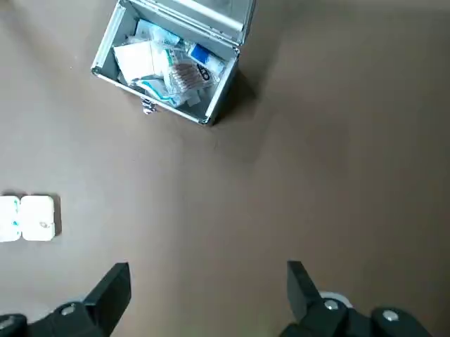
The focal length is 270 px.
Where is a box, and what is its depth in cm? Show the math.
Position in the image: (214, 24)
Edges: (107, 25), (237, 66)
Span in pixels = sqrt((237 - 107)^2 + (66 - 25)^2) = 136 px
Physical span ≈ 26.0 cm
Depth = focal length * physical span / span in pixels = 270 * 26.0 / 136 = 51.6 cm
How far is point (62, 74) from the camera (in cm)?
63.7
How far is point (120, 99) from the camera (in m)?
0.639
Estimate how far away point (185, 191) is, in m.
0.656
